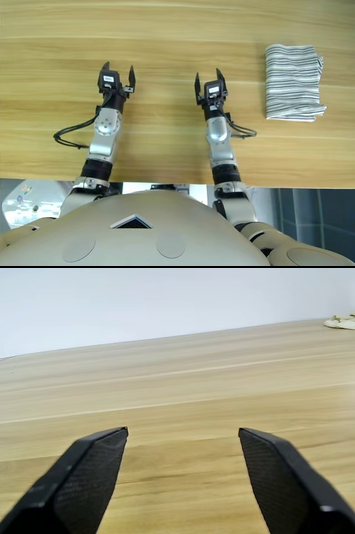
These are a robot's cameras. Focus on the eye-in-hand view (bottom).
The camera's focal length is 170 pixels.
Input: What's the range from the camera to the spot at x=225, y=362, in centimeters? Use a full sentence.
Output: The spot at x=225, y=362 appears at a camera distance of 33.6 centimeters.
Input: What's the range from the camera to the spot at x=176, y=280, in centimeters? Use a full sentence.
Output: The spot at x=176, y=280 appears at a camera distance of 46.2 centimeters.
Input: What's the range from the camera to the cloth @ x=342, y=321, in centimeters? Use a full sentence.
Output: The cloth @ x=342, y=321 appears at a camera distance of 46.8 centimeters.
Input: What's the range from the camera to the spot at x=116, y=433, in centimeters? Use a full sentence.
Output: The spot at x=116, y=433 appears at a camera distance of 8.6 centimeters.
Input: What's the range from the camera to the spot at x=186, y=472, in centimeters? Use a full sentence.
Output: The spot at x=186, y=472 appears at a camera distance of 14.5 centimeters.
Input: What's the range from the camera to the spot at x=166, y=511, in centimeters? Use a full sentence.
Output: The spot at x=166, y=511 appears at a camera distance of 12.0 centimeters.
